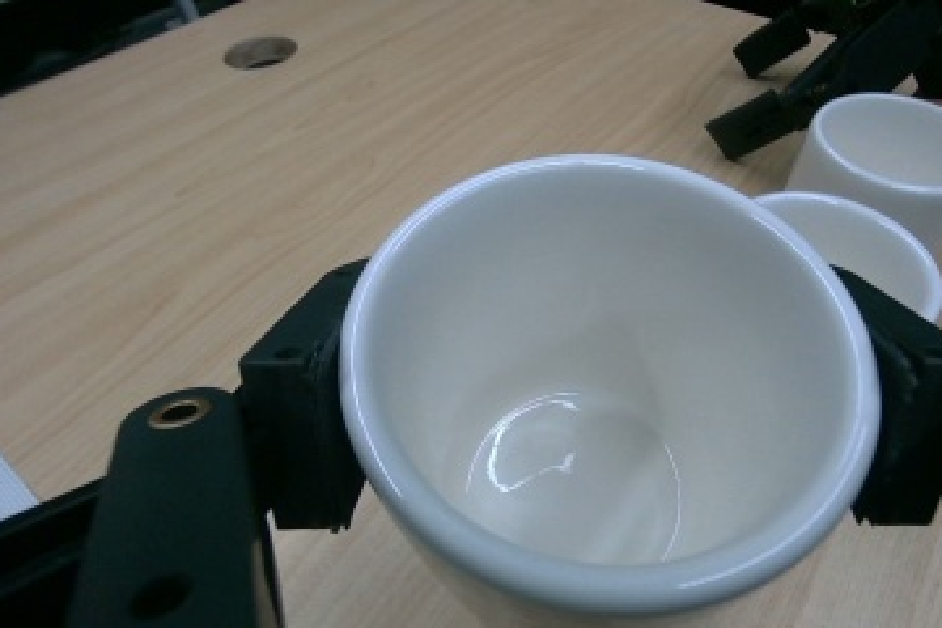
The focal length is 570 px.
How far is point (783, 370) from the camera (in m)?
0.090
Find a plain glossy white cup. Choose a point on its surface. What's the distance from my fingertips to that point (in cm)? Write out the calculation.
Where the fingertips would meet: pixel (574, 289), depth ≈ 10.8 cm
Plain glossy white cup: pixel (613, 399), depth ≈ 12.7 cm
Forward = object depth − fingertip depth = 12.7 − 10.8 = 1.9 cm
Right of the fingertips ≈ 1.0 cm
Down from the fingertips ≈ 2.4 cm
Distance = √(forward² + right² + down²) = √(1.9² + 1.0² + 2.4²) = 3.2 cm
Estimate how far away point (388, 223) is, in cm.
28.0
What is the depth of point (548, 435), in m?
0.125
